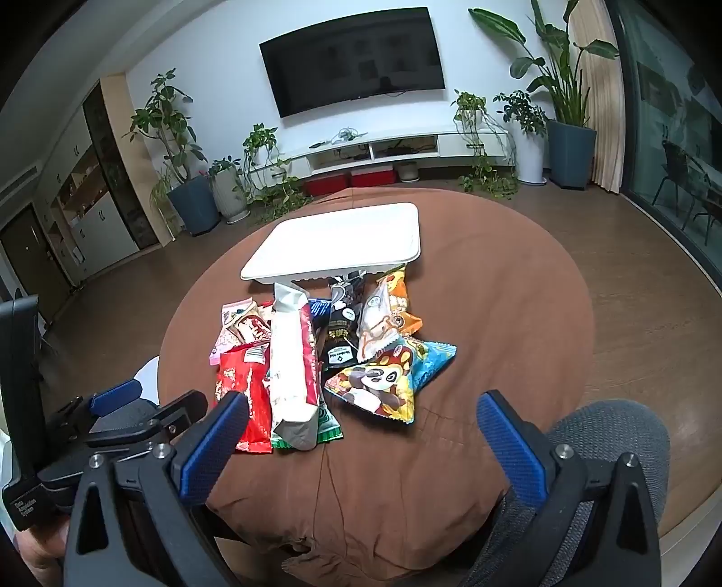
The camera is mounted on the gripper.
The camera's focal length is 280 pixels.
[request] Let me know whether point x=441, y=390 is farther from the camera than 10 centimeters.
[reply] Yes.
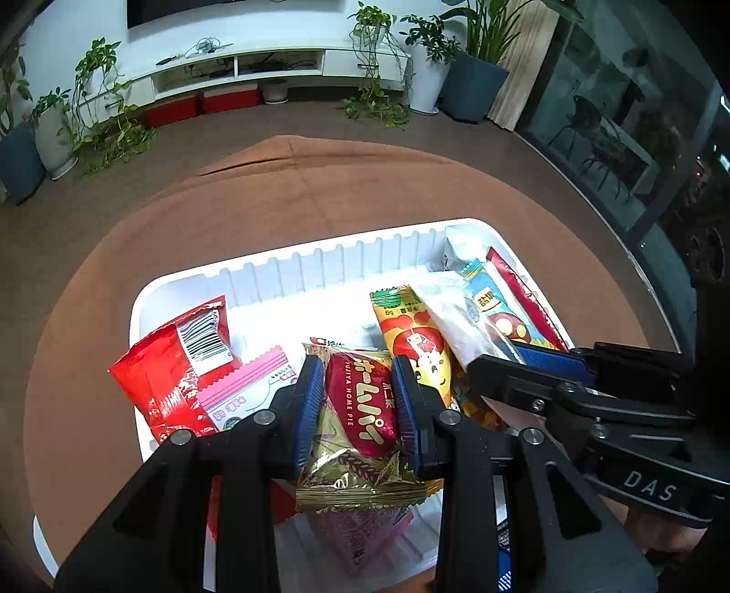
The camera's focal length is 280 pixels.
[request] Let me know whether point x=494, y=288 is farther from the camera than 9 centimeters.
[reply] Yes.
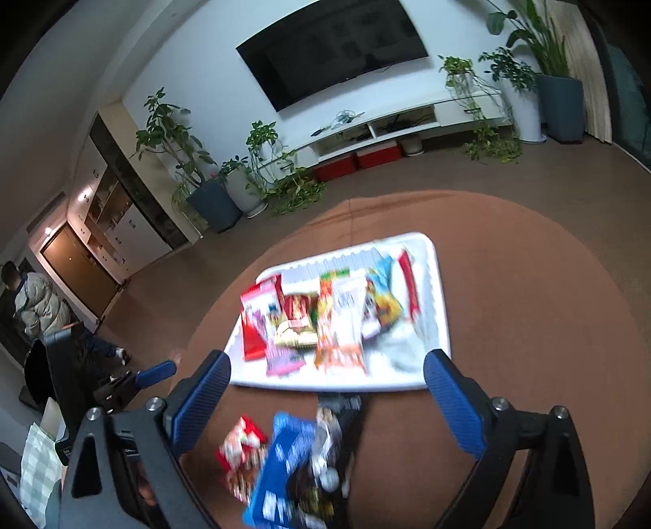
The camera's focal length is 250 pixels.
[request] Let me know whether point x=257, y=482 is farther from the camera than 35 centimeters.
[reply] No.
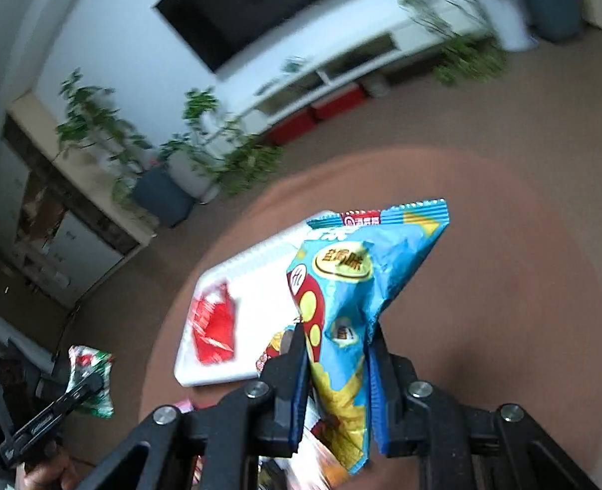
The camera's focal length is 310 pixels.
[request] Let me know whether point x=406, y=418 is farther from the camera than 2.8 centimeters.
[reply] Yes.
